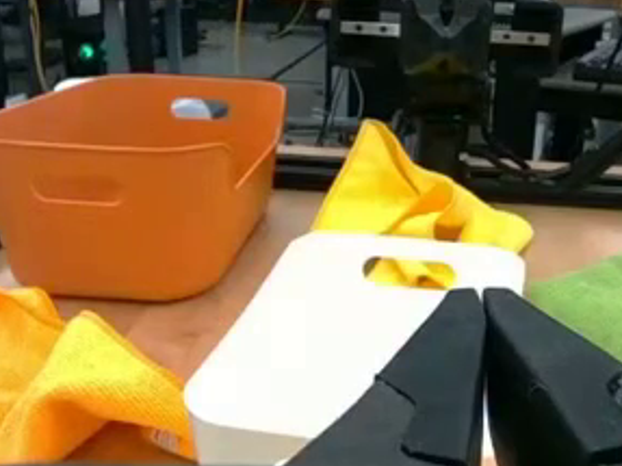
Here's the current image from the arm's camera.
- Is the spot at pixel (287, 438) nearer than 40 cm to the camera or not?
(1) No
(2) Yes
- (2)
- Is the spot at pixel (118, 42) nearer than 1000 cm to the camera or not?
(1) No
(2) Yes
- (2)
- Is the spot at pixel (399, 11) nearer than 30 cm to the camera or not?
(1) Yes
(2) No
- (2)
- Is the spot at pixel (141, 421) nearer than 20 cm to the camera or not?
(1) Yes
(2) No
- (2)
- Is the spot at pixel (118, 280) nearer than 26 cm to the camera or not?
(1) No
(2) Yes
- (1)
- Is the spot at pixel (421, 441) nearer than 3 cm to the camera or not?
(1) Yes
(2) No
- (2)
